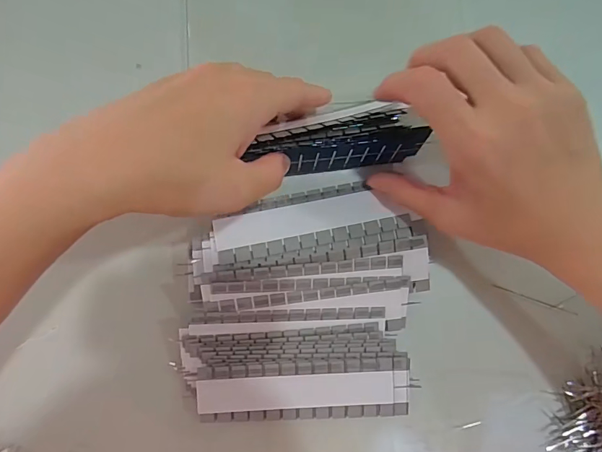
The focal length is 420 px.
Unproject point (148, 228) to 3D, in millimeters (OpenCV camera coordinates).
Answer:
(-104, 2, 286)

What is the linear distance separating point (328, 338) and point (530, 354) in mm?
141

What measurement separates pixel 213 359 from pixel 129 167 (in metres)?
0.146

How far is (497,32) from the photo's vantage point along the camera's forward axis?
0.218 meters

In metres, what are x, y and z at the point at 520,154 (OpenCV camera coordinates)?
(0.105, -0.034, 0.200)

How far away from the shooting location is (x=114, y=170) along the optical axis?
165 millimetres

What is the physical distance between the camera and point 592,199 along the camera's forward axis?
8.16 inches

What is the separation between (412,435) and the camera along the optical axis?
0.278 meters

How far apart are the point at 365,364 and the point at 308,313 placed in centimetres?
5.0

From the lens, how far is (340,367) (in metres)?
0.270

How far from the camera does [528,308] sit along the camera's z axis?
29.1 cm

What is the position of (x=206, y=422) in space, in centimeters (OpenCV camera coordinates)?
(-6.1, 12.6, 27.0)

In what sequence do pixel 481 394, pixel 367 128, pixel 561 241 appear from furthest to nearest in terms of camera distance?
pixel 481 394
pixel 367 128
pixel 561 241

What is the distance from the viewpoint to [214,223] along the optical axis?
270 mm

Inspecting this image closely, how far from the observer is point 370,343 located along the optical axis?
0.273 metres

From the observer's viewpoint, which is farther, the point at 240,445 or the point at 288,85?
the point at 240,445

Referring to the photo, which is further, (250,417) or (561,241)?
(250,417)

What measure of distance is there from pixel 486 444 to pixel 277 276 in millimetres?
182

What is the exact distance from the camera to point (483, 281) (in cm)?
28.8

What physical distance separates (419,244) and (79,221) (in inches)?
7.40

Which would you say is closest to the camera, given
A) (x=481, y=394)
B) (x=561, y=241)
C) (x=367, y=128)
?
(x=561, y=241)

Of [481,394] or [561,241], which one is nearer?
[561,241]
